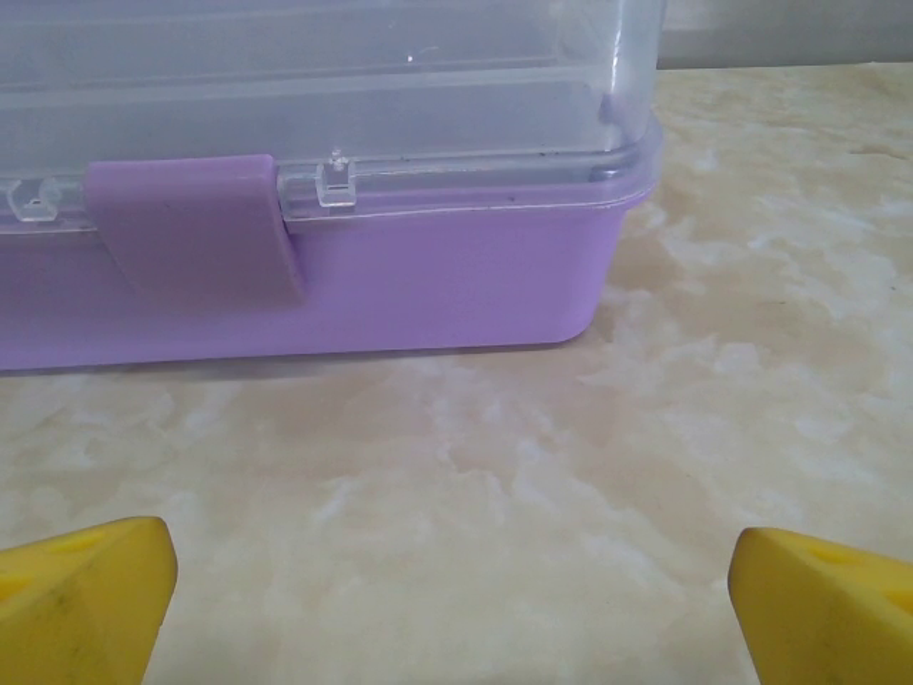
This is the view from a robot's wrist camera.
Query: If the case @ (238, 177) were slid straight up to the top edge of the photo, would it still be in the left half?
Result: yes
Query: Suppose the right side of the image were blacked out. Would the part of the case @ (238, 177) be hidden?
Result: no
